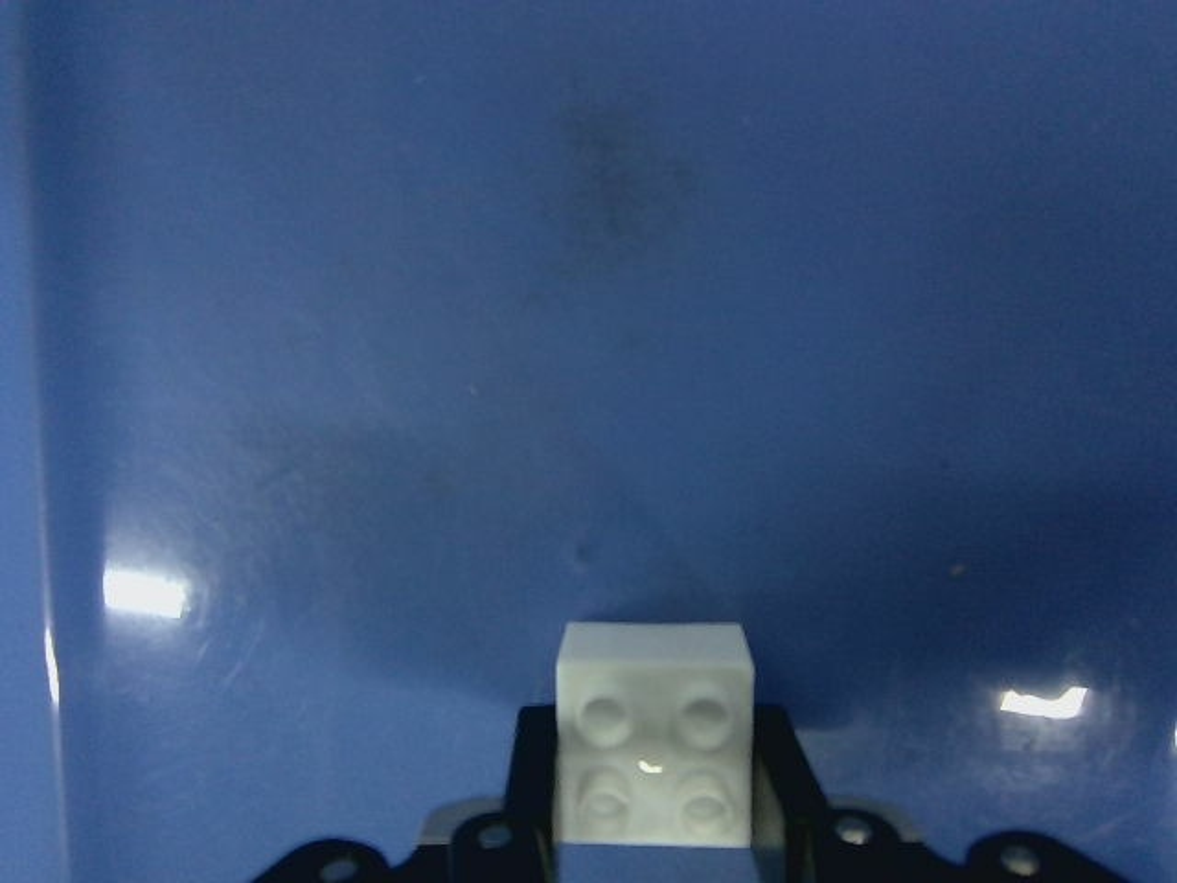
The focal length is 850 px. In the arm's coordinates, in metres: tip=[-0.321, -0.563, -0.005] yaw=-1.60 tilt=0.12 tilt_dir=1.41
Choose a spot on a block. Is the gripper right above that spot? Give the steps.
Block: at (651, 698)
Spot straight below the gripper: (659, 751)
Offset right in the picture ~ -0.001 m
Offset up in the picture ~ 0.018 m
Picture right, in the arm's axes = (cos(yaw), sin(yaw)) = (cos(-1.60), sin(-1.60)) = (-0.029, -1.000)
Picture up, in the arm's axes = (-sin(yaw), cos(yaw)) = (1.000, -0.029)
Move = offset right * picture right + offset up * picture up = -0.001 * (-0.029, -1.000) + 0.018 * (1.000, -0.029) = (0.018, 0.000) m
Goal = tip + move = (-0.321, -0.563) + (0.018, 0.000) = (-0.303, -0.563) m
Length of the move = sqrt(0.018**2 + 0.000**2) = 0.018 m
Lined up (within 0.02 m)? 0.018 < 0.02, so yes
